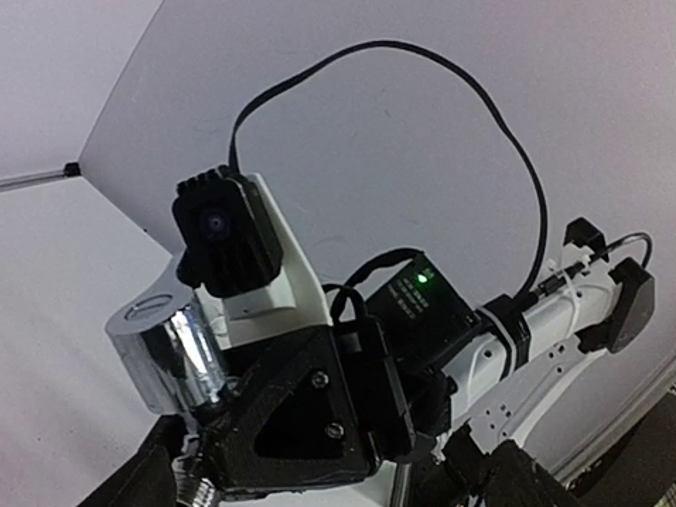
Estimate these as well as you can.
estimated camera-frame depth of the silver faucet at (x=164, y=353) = 5 in.
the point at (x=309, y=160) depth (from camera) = 28 in.
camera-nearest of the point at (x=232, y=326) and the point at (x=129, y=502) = The point at (x=129, y=502).
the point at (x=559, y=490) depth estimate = 3 in.
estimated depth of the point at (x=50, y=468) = 14 in.
